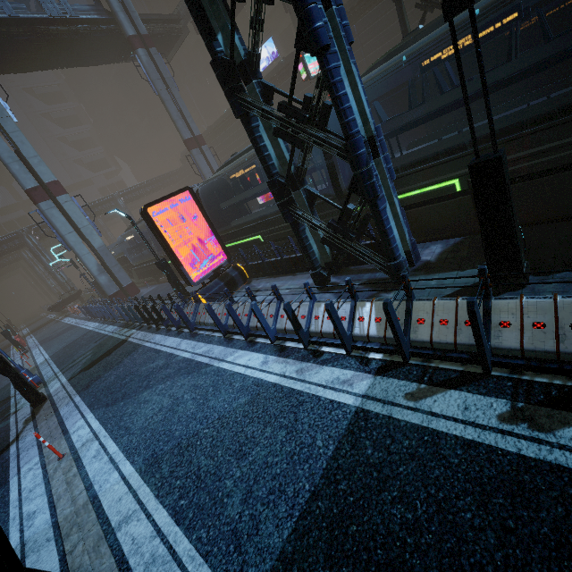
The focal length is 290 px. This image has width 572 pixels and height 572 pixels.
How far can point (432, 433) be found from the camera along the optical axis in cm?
386

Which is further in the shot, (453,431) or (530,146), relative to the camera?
(530,146)

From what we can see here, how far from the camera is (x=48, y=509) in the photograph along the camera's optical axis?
19.8ft

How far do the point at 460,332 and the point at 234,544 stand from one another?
446 centimetres

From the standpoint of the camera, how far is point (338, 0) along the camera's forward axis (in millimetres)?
5715

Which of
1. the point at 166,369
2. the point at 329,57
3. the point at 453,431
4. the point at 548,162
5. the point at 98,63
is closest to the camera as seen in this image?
the point at 453,431

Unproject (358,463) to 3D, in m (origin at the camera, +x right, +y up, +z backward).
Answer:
(1.01, -2.45, -3.96)

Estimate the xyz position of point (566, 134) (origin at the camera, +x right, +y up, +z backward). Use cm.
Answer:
(584, 316, -596)

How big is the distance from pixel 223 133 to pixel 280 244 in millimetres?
37836

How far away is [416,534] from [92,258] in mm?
25932

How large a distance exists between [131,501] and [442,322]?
20.9ft

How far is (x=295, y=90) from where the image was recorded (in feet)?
109

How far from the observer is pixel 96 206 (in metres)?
45.7

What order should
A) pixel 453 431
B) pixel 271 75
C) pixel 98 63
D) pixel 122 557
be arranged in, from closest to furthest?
pixel 453 431
pixel 122 557
pixel 98 63
pixel 271 75

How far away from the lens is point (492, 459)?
3.31 m

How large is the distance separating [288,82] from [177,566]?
40.2 m

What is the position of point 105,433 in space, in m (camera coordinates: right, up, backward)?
(-4.76, -3.91, -7.56)

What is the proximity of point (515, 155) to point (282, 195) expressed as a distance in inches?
220

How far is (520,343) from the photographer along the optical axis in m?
4.01

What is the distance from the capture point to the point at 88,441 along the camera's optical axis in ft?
25.1

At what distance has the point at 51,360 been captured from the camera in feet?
58.5

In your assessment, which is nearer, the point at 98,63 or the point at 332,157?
the point at 332,157
